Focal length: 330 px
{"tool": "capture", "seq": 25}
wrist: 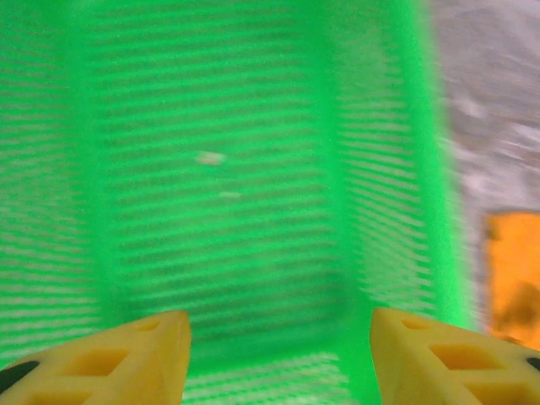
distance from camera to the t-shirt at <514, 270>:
28.7 centimetres
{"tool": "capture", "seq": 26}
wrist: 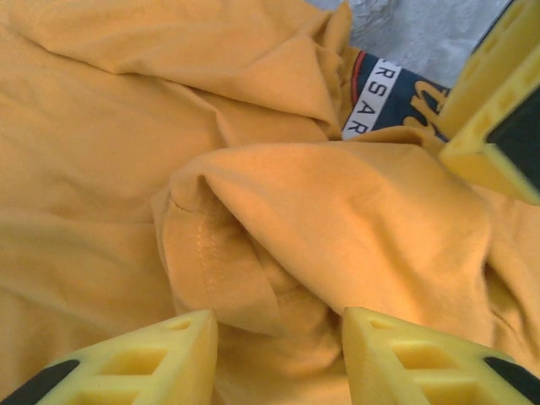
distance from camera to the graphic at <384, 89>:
22.7 centimetres
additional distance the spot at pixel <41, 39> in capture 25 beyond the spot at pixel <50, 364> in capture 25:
16.5 centimetres
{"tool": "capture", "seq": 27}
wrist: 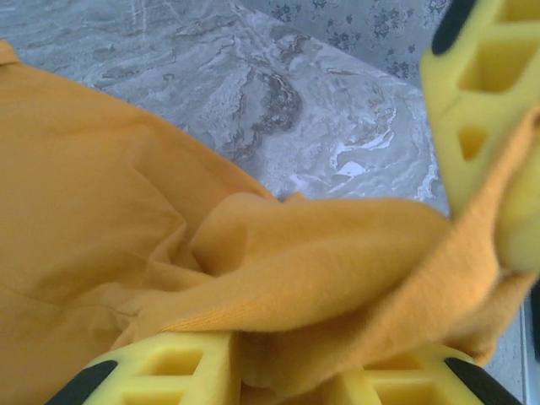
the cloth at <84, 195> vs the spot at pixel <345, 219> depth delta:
18.7 centimetres
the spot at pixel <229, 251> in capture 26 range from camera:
12.9 centimetres
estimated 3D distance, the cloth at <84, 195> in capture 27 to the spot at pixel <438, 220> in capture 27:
27.5 centimetres
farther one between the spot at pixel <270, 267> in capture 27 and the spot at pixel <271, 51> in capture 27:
The spot at pixel <271, 51> in capture 27
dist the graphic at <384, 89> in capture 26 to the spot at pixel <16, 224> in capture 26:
23.1 centimetres
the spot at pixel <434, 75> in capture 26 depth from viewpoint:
24.7 centimetres
